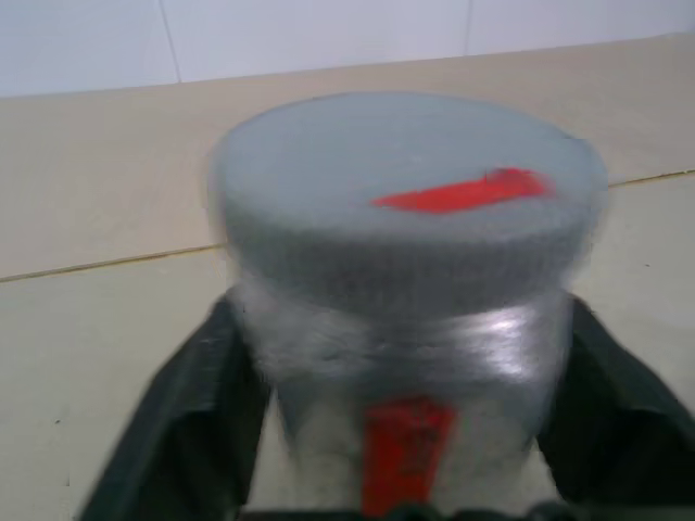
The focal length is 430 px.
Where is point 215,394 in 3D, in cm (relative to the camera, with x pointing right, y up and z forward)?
(-1.8, -1.9, 6.0)

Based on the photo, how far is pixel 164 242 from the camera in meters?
0.21

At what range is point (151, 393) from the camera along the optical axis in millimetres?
62

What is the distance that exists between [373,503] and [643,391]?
0.04m

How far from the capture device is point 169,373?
64 millimetres

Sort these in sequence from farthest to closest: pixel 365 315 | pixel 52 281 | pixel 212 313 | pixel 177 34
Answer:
1. pixel 177 34
2. pixel 52 281
3. pixel 212 313
4. pixel 365 315

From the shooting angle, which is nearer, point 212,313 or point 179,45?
point 212,313

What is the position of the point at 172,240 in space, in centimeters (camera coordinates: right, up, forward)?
(-8.8, 1.1, 21.5)

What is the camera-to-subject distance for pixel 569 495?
0.221ft

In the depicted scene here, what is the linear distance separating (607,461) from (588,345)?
1.7 centimetres

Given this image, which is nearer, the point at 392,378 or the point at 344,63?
the point at 392,378

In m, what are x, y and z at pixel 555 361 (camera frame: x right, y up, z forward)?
(0.031, -0.015, 0.063)

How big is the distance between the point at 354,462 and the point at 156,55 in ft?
1.78

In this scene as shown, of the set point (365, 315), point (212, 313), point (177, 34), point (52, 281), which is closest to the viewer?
point (365, 315)

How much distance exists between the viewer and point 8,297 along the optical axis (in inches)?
7.24

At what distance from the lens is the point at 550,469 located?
72 mm

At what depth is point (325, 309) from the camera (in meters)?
0.06

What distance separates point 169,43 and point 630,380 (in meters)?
0.55

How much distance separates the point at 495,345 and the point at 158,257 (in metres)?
0.18

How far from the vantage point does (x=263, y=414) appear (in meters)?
0.08

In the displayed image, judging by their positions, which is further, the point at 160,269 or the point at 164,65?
the point at 164,65

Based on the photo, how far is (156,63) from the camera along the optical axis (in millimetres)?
489
